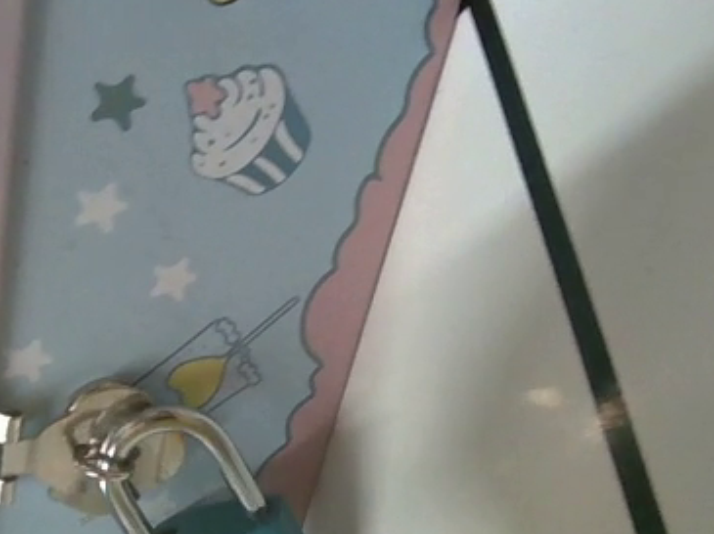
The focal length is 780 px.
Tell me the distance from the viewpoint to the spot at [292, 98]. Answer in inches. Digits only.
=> 4.3
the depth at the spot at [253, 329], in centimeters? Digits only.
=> 12.1
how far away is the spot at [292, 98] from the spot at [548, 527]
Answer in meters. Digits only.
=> 0.065
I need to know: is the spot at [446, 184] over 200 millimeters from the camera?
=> No.
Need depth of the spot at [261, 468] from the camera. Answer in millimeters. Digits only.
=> 135
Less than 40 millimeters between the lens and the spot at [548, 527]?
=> No.
